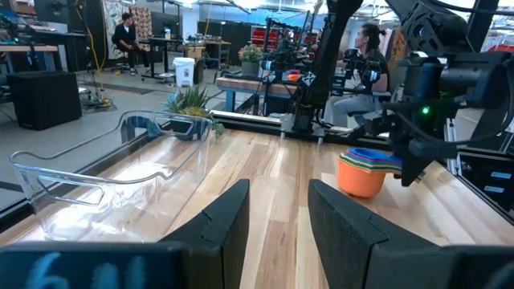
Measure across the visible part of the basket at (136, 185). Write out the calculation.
Physical size ~ 26.9 cm
Opposite edges: (16, 174), (203, 177)
Apparent size = sqrt((203 - 16)**2 + (177 - 174)**2) = 187 px
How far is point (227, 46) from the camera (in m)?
4.337
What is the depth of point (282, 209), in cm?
42.4
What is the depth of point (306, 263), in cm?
32.1
